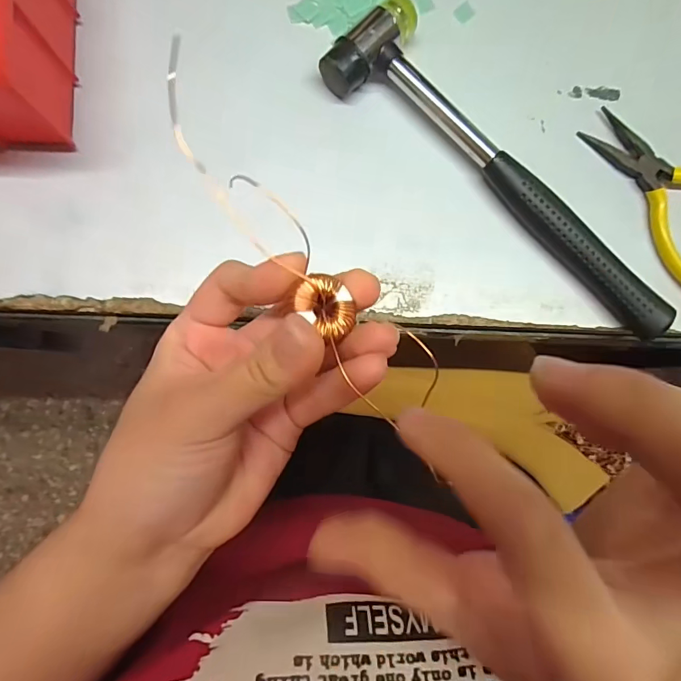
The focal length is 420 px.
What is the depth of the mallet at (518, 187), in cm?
23.5
